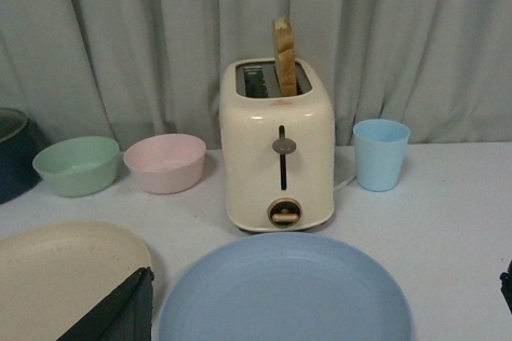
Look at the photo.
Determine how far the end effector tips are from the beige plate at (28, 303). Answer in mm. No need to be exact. 434
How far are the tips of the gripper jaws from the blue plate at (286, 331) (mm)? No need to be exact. 315
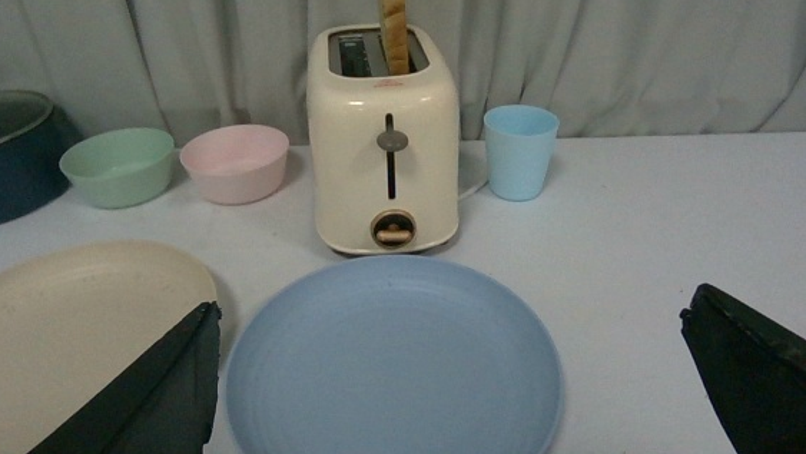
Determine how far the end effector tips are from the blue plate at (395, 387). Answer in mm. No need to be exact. 316
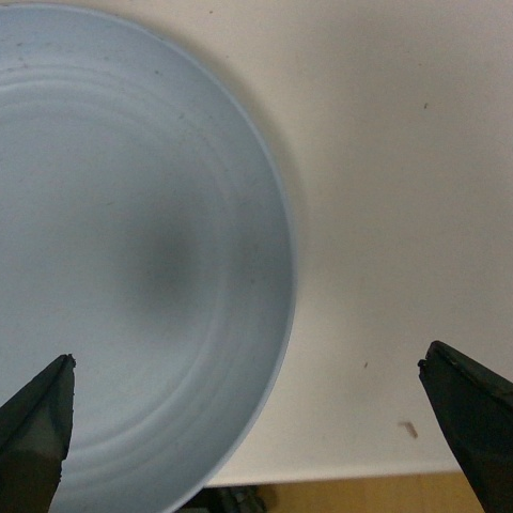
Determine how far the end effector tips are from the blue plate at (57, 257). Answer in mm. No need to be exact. 122
